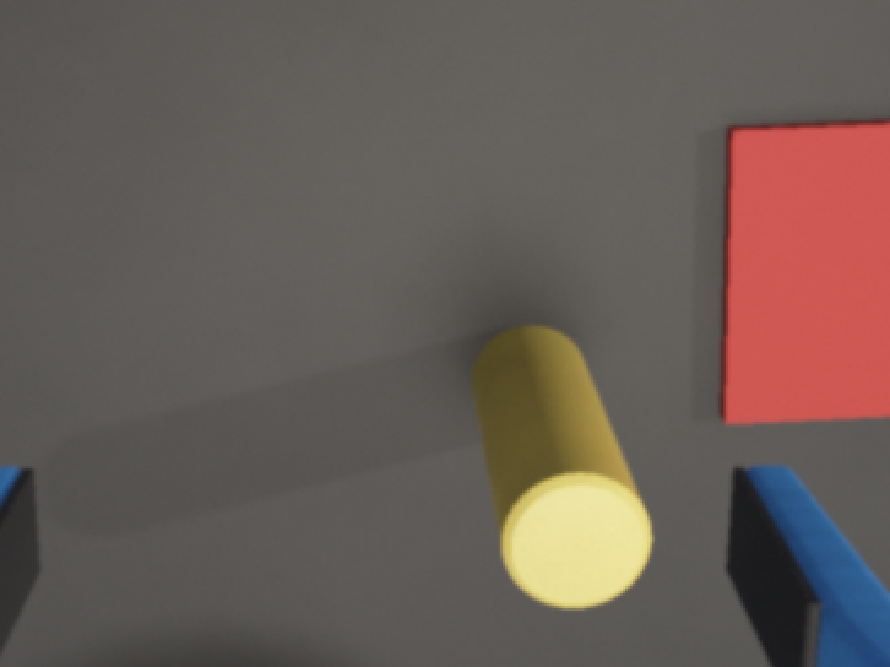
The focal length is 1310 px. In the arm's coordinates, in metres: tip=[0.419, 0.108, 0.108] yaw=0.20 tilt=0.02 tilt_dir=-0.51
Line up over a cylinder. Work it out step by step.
Cylinder: at (555, 472)
Going straight down, the gripper lands at: (374, 162)
Error right in the picture ≈ 0.030 m
Error up in the picture ≈ -0.036 m
Picture right, in the arm's axes = (cos(yaw), sin(yaw)) = (cos(0.20), sin(0.20)) = (0.980, 0.199)
Picture up, in the arm's axes = (-sin(yaw), cos(yaw)) = (-0.199, 0.980)
Move = error right · picture right + error up · picture up = 0.030 · (0.980, 0.199) + (-0.036) · (-0.199, 0.980) = (0.037, -0.029) m
Target = tip + move = (0.419, 0.108) + (0.037, -0.029) = (0.456, 0.079) m
Distance to move = √(0.037² + (-0.029)²) = 0.047 m
Already lined up (within 0.02 m)? 0.047 ≥ 0.02, so no
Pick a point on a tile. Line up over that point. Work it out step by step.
Tile: at (878, 266)
Going straight down, the gripper lands at: (374, 162)
Error right in the picture ≈ 0.105 m
Error up in the picture ≈ -0.021 m
Picture right, in the arm's axes = (cos(yaw), sin(yaw)) = (cos(0.20), sin(0.20)) = (0.980, 0.199)
Picture up, in the arm's axes = (-sin(yaw), cos(yaw)) = (-0.199, 0.980)
Move = error right · picture right + error up · picture up = 0.105 · (0.980, 0.199) + (-0.021) · (-0.199, 0.980) = (0.107, 0.000) m
Target = tip + move = (0.419, 0.108) + (0.107, 0.000) = (0.526, 0.108) m
Distance to move = √(0.107² + 0.000²) = 0.107 m
Already lined up (within 0.02 m)? 0.107 ≥ 0.02, so no
